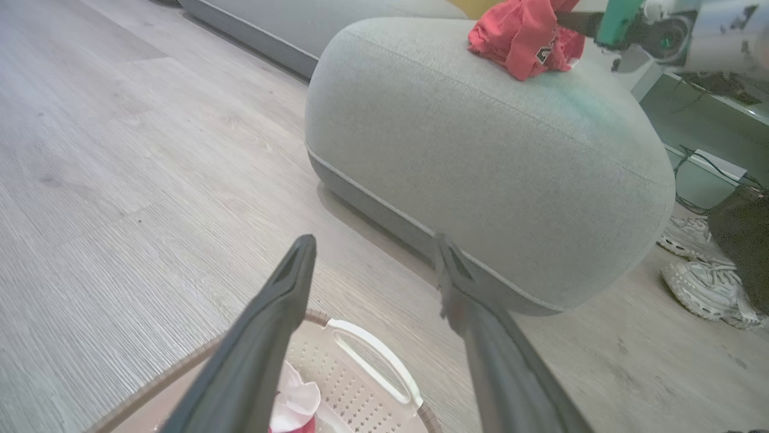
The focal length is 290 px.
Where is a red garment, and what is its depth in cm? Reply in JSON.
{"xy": [516, 36], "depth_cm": 38.2}
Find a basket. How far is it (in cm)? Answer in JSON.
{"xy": [372, 403], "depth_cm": 31.8}
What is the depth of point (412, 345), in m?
0.484
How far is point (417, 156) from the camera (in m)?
0.463
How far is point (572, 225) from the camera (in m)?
0.389
